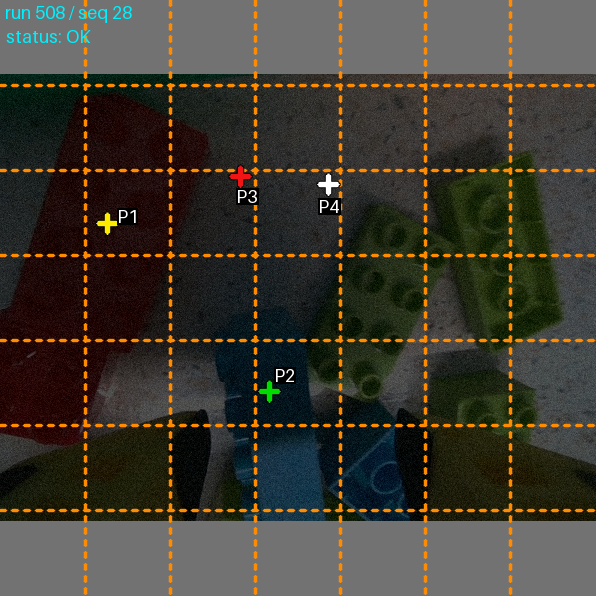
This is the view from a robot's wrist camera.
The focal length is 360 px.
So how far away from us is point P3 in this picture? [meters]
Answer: ~0.115 m
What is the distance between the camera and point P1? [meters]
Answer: ~0.092 m
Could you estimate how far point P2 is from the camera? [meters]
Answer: ~0.097 m
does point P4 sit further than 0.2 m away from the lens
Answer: no
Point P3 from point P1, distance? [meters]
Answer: ~0.043 m
